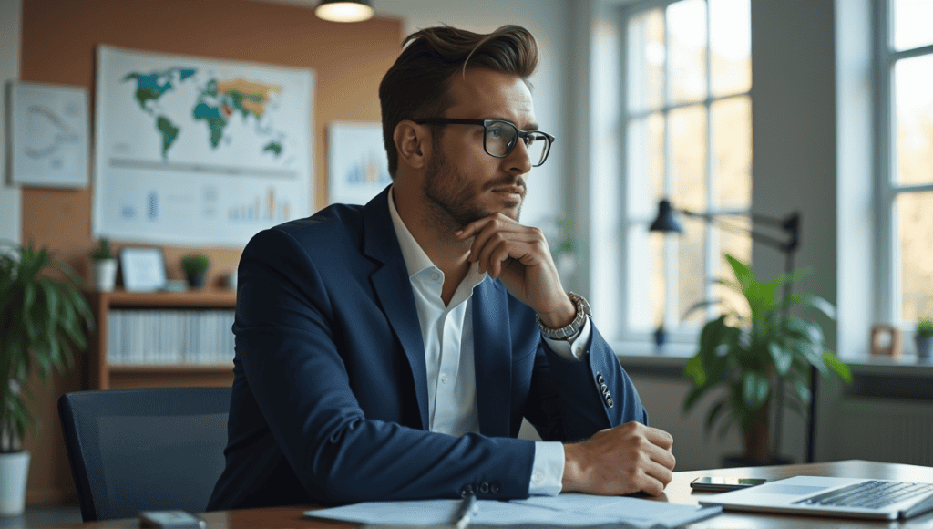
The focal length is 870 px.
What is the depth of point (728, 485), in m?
1.338
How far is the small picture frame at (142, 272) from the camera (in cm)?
497.3
